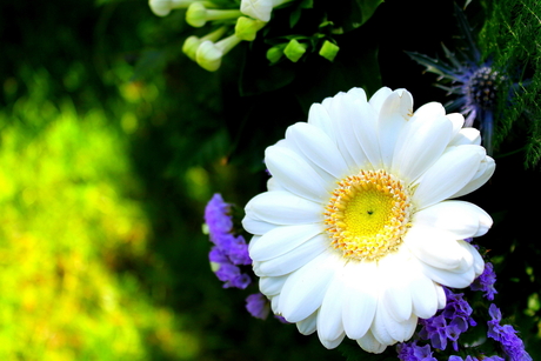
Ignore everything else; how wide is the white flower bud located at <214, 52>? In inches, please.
0.5 in

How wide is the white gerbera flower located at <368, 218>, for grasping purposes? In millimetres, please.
92 mm

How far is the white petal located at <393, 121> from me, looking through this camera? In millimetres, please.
274 mm

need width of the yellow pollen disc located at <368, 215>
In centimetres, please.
3.4 cm

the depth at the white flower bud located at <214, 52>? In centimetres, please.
31.7 cm

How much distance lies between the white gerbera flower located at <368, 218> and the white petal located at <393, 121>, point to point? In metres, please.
0.042 m

